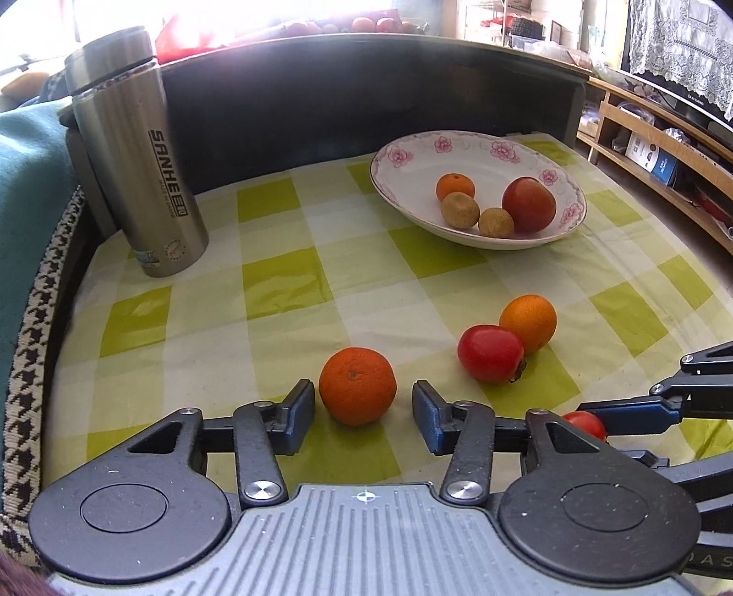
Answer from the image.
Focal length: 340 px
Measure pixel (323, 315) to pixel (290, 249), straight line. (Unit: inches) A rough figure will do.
Approx. 3 inches.
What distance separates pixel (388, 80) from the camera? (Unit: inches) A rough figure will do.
Approx. 11 inches.
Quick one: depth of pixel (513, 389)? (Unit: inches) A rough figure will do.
Approx. 7 inches.
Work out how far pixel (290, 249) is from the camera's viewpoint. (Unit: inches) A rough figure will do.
Approx. 10 inches.
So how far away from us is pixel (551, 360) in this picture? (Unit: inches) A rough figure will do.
Approx. 7 inches.
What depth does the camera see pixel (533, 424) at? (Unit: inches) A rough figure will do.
Approx. 3 inches.
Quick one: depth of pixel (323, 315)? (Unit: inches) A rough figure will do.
Approx. 8 inches.
